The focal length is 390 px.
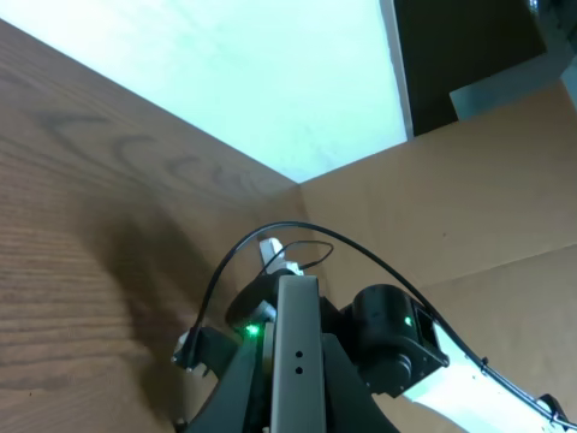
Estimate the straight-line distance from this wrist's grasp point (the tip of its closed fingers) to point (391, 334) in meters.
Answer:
0.24

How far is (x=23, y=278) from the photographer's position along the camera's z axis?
0.32m

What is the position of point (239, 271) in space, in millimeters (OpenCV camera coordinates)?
(-84, 95, 681)

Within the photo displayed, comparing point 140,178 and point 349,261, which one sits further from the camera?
point 349,261

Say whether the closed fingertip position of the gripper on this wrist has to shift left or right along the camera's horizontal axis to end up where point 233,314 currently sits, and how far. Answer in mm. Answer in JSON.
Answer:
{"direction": "left", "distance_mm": 51}

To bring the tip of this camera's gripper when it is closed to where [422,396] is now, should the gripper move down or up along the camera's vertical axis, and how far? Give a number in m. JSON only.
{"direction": "down", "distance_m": 0.110}

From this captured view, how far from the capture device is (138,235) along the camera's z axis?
471mm

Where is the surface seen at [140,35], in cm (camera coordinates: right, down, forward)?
(-17.6, -21.5, 46.7)

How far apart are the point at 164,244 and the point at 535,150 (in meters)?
0.93

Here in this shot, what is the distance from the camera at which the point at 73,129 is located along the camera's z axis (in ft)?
1.41

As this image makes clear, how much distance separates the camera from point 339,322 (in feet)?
1.14

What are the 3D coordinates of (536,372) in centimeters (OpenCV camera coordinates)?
(61.0, 38.3, 93.2)

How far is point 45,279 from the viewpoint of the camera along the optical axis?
340 mm

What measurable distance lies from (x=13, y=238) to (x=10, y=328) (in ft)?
0.24

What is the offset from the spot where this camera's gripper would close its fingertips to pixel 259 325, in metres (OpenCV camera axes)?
(-0.026, 0.054, 0.220)

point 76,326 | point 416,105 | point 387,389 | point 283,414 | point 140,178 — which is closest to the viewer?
point 283,414

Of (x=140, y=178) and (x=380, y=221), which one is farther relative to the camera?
(x=380, y=221)

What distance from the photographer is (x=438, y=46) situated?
1.07 metres

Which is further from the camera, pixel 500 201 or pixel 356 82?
pixel 500 201

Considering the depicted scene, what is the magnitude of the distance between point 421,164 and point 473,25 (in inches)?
15.58

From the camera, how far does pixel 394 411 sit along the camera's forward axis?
106.0cm

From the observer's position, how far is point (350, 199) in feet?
3.80

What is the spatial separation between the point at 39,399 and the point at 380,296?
287 mm

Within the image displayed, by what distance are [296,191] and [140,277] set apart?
30.45 inches

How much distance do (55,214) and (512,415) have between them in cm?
45.7

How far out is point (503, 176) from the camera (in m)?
0.99

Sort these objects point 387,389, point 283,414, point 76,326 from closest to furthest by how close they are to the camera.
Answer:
1. point 283,414
2. point 387,389
3. point 76,326
